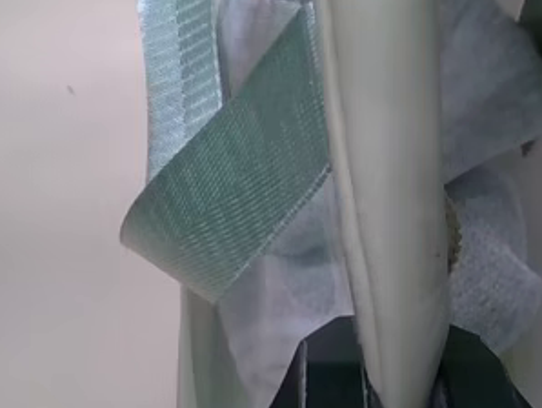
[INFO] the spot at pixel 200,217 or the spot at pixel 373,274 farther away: The spot at pixel 200,217.
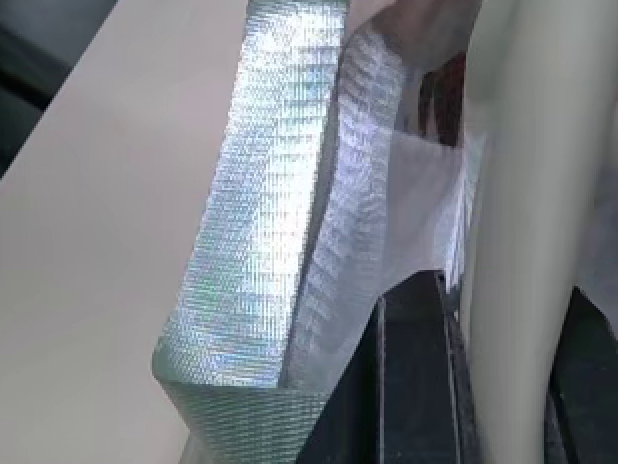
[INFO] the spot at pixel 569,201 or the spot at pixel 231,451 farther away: The spot at pixel 231,451.
